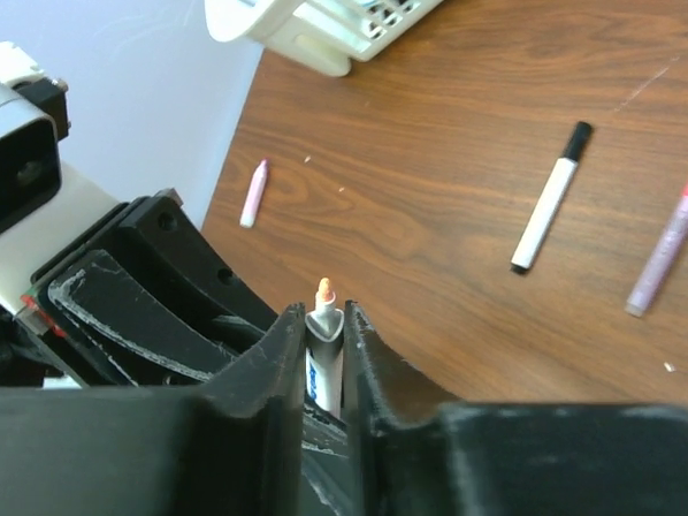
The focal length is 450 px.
> Sweeping your eyes across from the right edge, would the lilac pen at (640,305) be seen before or after the midpoint? Return JSON.
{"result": "before"}
> Gust hitting the white pen at (553,192) on its centre-facing side: would it move right or left in the photo? Return JSON.
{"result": "right"}
> If you spun the picture half a turn, which of the lilac pen at (640,305) or the white pen at (553,192) would sit higher in the frame? Return JSON.
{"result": "the lilac pen"}
